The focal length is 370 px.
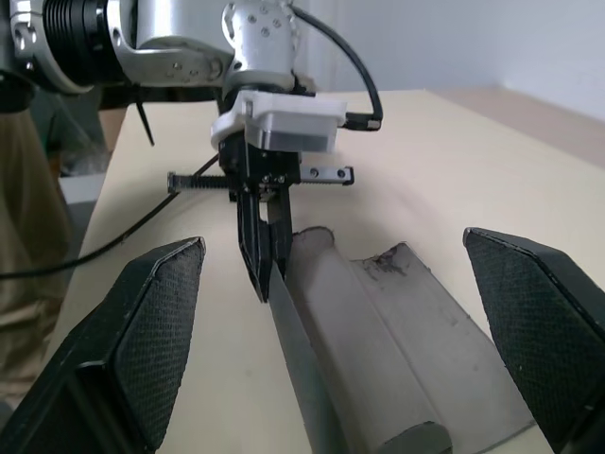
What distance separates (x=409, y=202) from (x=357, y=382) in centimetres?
21.7

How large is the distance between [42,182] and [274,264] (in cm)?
88.2

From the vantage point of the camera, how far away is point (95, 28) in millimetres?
218

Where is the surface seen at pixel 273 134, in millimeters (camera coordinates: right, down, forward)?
(-11, -44, 177)

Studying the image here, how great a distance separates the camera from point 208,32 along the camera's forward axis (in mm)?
211

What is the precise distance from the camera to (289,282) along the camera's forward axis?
244 mm

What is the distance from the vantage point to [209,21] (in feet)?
0.69

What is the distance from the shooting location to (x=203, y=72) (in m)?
0.23

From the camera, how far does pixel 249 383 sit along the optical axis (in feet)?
0.64

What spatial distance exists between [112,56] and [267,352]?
205mm

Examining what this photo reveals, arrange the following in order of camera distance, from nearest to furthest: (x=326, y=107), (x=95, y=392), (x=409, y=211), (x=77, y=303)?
1. (x=95, y=392)
2. (x=326, y=107)
3. (x=77, y=303)
4. (x=409, y=211)

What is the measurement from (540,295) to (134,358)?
7.5cm

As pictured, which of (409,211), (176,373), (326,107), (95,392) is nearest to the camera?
(95,392)

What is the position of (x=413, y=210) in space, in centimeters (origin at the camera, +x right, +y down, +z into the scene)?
(11.0, -1.5, 34.6)

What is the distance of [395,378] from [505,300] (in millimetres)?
120

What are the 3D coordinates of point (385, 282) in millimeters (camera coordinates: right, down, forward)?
(62, 39, 256)

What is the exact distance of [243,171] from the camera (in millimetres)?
222

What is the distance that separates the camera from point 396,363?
0.636ft

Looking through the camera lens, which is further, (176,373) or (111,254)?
(111,254)

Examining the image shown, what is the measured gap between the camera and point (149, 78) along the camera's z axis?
237 mm

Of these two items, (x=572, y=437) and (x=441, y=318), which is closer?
(x=572, y=437)

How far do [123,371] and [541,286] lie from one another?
0.250ft

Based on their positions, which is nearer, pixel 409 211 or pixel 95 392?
pixel 95 392
